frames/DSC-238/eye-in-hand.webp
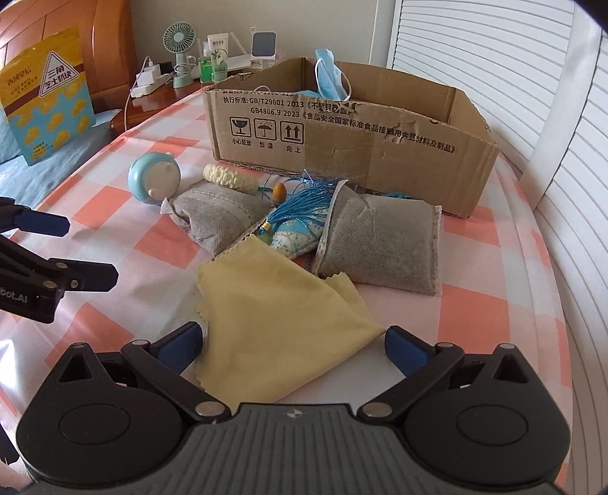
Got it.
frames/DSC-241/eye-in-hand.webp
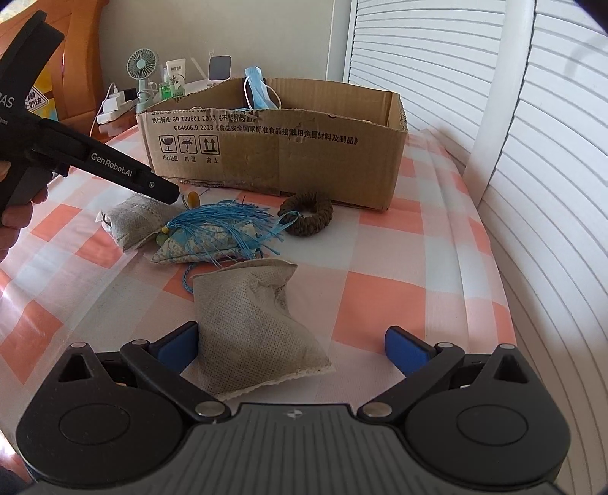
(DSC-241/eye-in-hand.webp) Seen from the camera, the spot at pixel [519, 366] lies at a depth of 6.3cm.
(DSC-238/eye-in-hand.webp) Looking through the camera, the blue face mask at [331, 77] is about 28.1cm away.
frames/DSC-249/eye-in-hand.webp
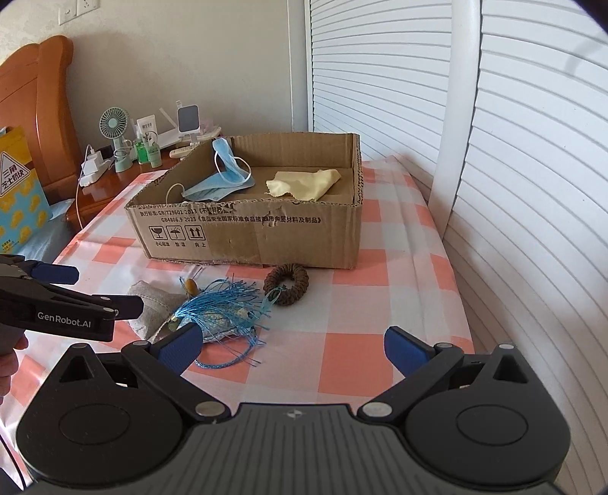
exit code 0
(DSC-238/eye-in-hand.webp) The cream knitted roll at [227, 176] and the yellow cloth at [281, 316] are 12.0cm apart.
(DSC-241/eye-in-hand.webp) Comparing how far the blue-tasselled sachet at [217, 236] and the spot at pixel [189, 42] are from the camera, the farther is the spot at pixel [189, 42].
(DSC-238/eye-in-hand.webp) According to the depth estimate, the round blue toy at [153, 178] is 20.0cm from the camera.
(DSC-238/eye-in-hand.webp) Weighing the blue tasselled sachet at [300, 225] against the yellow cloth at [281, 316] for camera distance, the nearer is the yellow cloth.
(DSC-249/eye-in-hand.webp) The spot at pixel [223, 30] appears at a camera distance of 72.5cm.
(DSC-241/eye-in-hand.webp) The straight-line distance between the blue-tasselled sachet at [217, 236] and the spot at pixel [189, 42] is 97.9cm.
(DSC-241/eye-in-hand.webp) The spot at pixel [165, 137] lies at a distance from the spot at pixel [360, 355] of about 25.2cm.
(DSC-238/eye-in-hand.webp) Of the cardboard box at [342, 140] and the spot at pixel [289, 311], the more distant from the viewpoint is the cardboard box at [342, 140].
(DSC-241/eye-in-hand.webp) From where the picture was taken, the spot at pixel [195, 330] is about 13.0cm away.
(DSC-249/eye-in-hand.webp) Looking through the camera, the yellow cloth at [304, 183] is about 39.8cm away.
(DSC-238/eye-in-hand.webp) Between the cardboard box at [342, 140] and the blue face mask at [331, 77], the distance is 14.0cm.
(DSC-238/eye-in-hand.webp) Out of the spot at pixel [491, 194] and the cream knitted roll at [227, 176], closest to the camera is the cream knitted roll at [227, 176].
